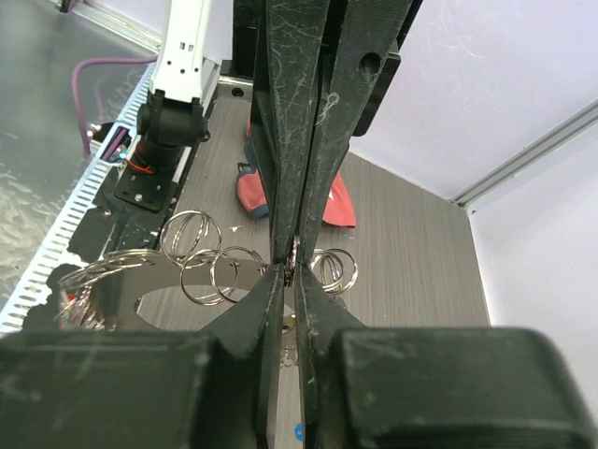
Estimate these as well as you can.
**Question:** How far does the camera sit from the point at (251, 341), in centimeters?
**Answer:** 7.2 cm

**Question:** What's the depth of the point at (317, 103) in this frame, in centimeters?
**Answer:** 13.3 cm

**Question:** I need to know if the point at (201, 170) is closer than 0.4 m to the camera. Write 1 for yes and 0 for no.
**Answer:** 0

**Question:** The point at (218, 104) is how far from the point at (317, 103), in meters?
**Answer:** 0.658 m

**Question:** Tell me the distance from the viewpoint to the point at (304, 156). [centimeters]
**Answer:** 13.6 cm

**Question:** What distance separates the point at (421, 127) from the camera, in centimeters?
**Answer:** 85.9 cm

